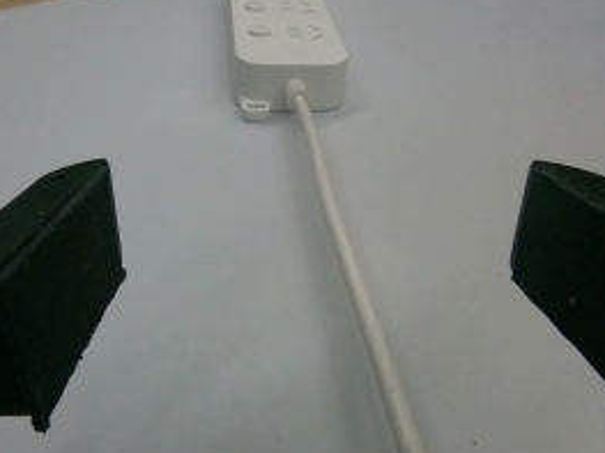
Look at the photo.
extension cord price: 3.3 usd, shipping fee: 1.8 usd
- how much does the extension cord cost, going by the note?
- the extension cord costs 3.3 usd.
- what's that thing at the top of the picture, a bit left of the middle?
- it's a white power strip with its cord coming out of the near end.
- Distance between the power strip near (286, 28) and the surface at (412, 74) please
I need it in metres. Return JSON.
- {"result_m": 0.096}
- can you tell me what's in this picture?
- a white power strip with a cord running toward the camera lies on a pale surface, with dark gripper fingers at the left and right edges.
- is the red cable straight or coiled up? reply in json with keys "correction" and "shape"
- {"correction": "the cable is white, not red", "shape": "mostly straight with a slight curve, not coiled"}
